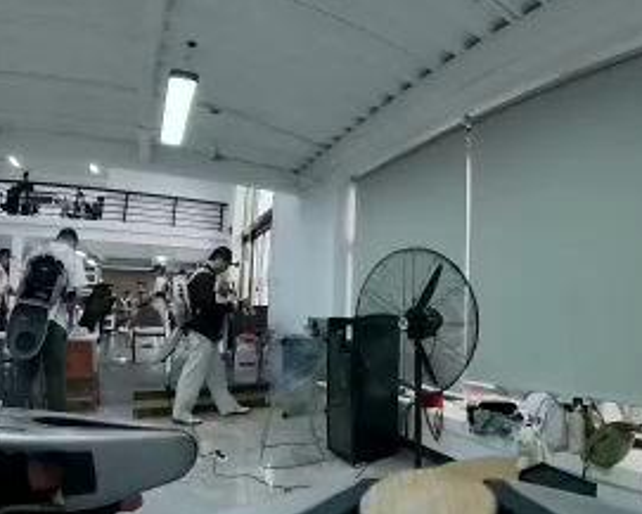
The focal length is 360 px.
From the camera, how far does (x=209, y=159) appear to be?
4.285 meters

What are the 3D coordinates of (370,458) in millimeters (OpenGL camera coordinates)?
(277, -1373, -2230)

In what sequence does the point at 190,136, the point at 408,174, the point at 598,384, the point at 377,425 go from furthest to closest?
the point at 190,136 > the point at 408,174 > the point at 377,425 > the point at 598,384

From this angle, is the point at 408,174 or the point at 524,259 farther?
the point at 408,174

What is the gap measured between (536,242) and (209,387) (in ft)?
10.635

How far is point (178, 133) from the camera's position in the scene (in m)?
2.979

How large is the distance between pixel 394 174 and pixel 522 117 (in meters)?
1.360

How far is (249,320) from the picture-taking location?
450.0 cm

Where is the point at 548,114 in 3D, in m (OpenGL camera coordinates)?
(1.301, 0.921, -1.838)

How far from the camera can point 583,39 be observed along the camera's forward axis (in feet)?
4.877

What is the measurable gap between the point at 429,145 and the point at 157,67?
2119 mm

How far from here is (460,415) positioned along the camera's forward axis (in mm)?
2049

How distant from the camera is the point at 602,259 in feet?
4.754

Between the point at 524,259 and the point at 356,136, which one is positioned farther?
the point at 356,136

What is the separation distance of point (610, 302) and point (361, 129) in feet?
8.718

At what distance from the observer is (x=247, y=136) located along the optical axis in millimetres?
3739

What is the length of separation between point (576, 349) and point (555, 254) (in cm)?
55.5

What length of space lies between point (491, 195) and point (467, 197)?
213 mm

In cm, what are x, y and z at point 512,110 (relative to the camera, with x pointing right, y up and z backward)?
(119.2, 102.0, -209.1)

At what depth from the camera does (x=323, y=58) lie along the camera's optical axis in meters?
2.492

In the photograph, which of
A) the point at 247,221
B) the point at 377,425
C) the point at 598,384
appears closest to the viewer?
the point at 598,384

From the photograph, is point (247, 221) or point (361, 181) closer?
point (361, 181)

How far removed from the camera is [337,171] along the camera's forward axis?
390.5 centimetres
